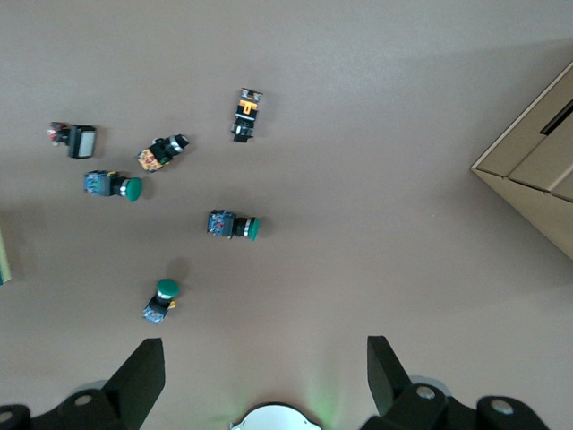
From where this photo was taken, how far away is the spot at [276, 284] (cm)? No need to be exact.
62 cm

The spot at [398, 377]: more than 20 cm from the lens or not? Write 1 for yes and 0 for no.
0

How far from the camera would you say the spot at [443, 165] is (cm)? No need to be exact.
55 cm

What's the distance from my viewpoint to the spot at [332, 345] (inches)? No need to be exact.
26 in

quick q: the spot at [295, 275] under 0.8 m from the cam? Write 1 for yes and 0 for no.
1

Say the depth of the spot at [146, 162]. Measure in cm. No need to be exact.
53 cm

